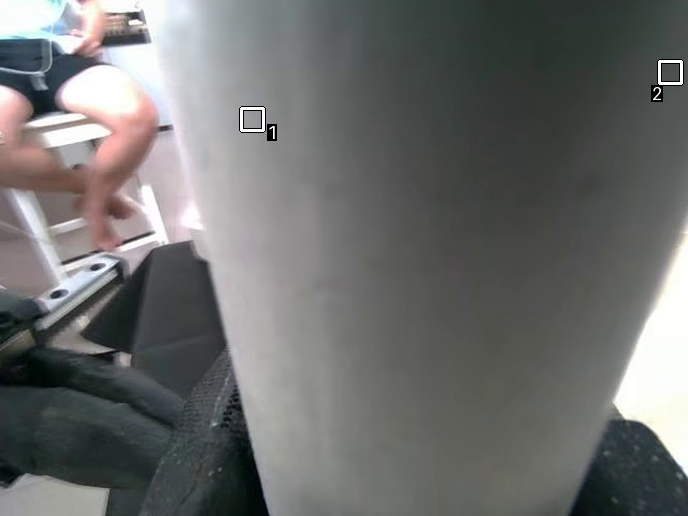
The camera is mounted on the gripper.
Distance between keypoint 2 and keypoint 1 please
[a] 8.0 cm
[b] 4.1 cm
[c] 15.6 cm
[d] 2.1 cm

b

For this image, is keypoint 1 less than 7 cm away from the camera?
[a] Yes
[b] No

a

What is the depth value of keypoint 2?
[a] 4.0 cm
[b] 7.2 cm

a

